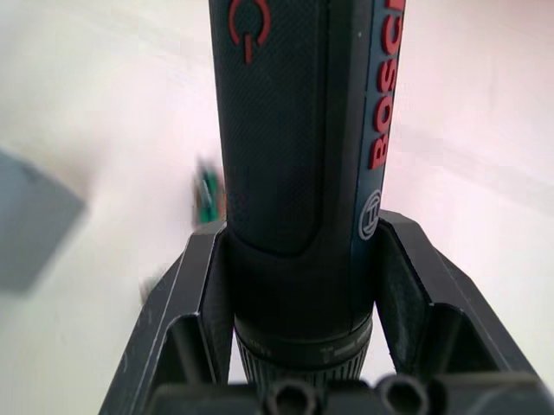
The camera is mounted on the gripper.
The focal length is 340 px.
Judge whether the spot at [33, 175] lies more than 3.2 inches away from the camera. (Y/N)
Y
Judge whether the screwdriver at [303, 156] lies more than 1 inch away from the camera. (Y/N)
Y
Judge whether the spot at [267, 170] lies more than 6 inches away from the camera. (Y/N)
N
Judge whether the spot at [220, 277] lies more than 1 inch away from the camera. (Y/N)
Y
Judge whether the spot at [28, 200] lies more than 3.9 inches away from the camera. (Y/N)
Y
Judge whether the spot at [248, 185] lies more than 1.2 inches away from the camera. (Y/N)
Y
